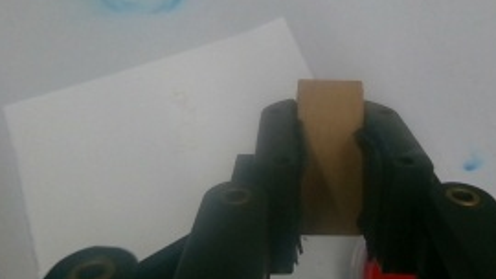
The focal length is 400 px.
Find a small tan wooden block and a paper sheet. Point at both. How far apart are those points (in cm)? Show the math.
Small tan wooden block: at (329, 100), depth ≈ 9.9 cm
Paper sheet: at (129, 140), depth ≈ 19.4 cm
Offset across the image ≈ 9.0 cm
Depth offset = 19.4 - 9.9 = 9.5 cm
Distance = sqrt(offset across the image^2 + depth offset^2) = sqrt(9.0^2 + 9.5^2) = 13.1 cm
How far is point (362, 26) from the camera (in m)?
0.236
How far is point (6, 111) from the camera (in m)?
0.191
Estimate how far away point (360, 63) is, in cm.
22.7
